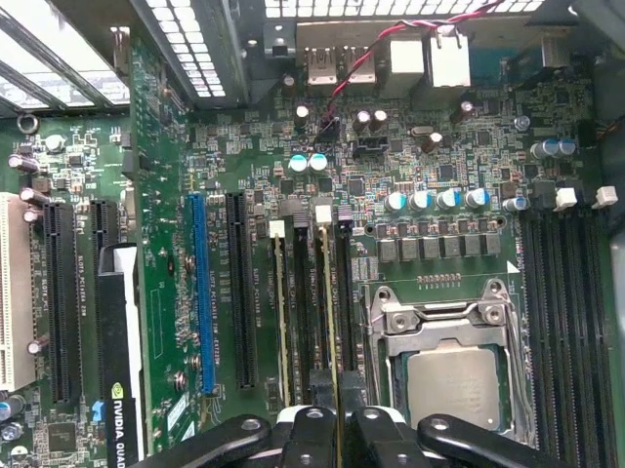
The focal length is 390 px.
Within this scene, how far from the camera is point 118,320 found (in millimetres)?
113

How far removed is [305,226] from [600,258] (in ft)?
0.504

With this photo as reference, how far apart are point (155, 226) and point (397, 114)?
0.128 meters

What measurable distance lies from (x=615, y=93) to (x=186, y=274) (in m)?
0.216

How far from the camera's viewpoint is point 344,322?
0.597ft

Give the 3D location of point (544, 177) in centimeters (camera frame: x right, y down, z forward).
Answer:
(11.9, -3.1, 19.5)

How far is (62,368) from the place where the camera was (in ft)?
0.561

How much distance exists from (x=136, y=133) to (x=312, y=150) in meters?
0.092

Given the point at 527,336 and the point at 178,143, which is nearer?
the point at 178,143

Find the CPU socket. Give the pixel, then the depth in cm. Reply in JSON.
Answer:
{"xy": [449, 362], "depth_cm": 18.2}

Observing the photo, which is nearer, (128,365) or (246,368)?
(128,365)

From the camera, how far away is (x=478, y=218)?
192 mm

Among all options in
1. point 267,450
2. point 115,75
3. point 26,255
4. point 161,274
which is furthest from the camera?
point 26,255

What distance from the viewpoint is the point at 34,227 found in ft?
0.581

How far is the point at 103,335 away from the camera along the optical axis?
0.113 metres

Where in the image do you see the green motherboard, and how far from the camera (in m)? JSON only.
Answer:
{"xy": [245, 146], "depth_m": 0.187}

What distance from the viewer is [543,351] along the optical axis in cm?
19.0

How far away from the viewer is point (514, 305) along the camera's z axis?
0.630 ft

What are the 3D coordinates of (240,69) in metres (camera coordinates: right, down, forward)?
(-0.029, -0.070, 0.158)
